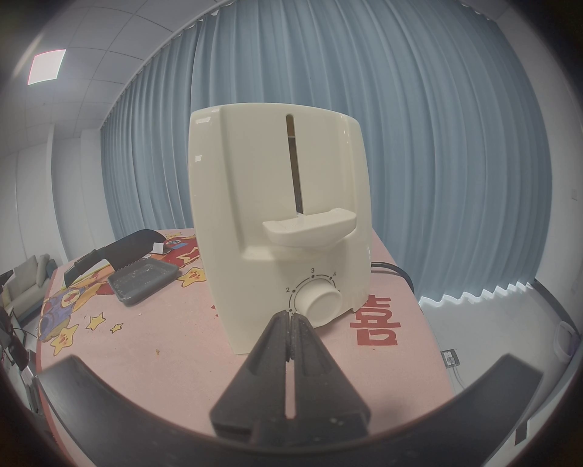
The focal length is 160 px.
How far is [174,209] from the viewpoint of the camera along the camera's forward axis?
1.30m

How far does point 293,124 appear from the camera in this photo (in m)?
0.08

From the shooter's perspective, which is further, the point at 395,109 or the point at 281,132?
the point at 395,109

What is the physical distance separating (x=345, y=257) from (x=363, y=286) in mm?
44

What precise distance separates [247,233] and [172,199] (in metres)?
1.65

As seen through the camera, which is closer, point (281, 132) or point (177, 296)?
point (281, 132)

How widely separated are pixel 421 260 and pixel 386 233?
0.32 meters

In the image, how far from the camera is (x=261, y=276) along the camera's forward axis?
8.6 cm

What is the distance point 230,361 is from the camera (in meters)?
0.09

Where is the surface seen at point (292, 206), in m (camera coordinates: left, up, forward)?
(-0.001, 0.015, 0.088)

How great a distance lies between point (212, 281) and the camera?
8.0 cm

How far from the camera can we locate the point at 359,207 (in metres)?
0.10

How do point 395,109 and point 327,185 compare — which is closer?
point 327,185

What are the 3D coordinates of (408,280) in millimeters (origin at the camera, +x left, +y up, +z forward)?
(-140, -56, 158)

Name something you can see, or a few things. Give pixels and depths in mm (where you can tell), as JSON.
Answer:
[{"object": "dial", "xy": [320, 302], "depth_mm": 91}, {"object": "lever", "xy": [310, 226], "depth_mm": 72}, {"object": "power cord", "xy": [398, 269]}]

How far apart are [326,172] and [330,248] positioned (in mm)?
47

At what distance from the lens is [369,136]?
72.7cm

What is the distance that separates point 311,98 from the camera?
737 millimetres
